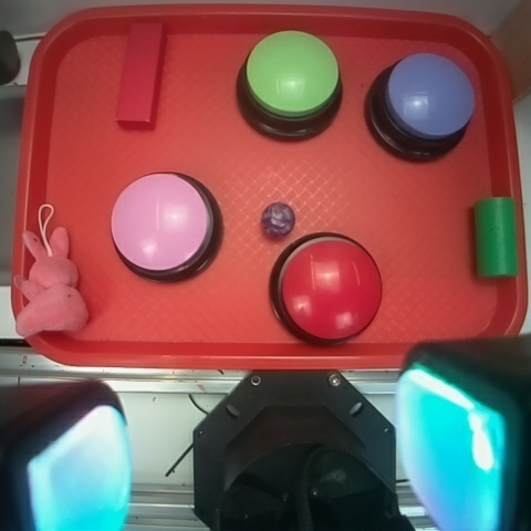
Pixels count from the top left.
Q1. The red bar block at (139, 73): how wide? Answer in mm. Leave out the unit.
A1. 32

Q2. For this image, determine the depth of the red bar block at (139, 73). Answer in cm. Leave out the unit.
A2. 29.4

